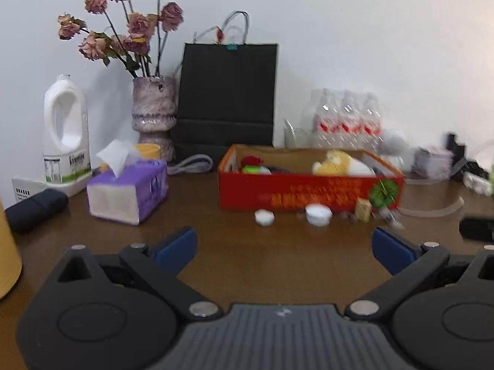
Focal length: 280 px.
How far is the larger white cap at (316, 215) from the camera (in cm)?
45.6
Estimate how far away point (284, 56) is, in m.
0.752
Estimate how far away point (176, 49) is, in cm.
73.7
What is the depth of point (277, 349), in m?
0.046
